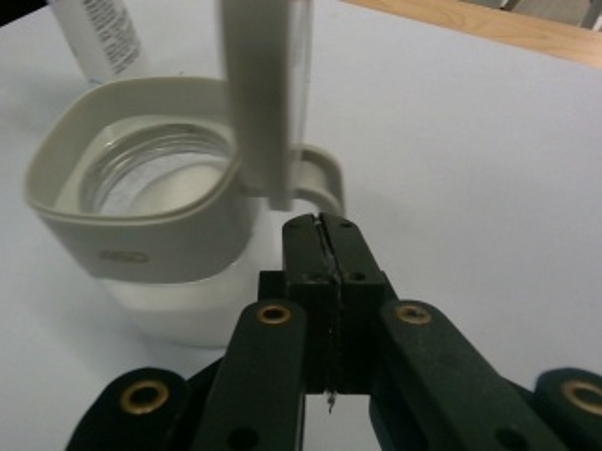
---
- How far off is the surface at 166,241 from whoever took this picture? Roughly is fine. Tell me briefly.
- The depth is 12 cm.
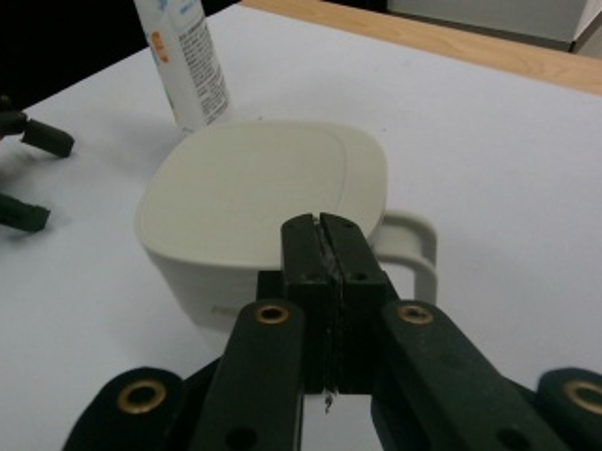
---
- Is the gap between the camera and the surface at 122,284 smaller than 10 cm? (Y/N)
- N
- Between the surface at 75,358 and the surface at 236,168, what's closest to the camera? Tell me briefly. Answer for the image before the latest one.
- The closer one is the surface at 236,168.
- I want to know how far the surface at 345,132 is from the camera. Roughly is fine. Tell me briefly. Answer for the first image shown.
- The camera is 29 cm from the surface at 345,132.
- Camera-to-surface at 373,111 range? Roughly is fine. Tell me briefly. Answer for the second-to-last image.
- Looks like 30 cm.
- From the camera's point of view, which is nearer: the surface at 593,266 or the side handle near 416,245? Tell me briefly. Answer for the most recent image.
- The side handle near 416,245 is closer.
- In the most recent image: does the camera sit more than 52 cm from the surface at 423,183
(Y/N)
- N
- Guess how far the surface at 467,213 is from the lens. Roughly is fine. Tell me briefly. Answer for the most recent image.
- 27 cm from the camera.
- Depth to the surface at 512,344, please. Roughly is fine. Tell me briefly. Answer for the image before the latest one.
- Looks like 19 cm.
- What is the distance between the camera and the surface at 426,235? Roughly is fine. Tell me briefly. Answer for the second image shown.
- 16 cm from the camera.
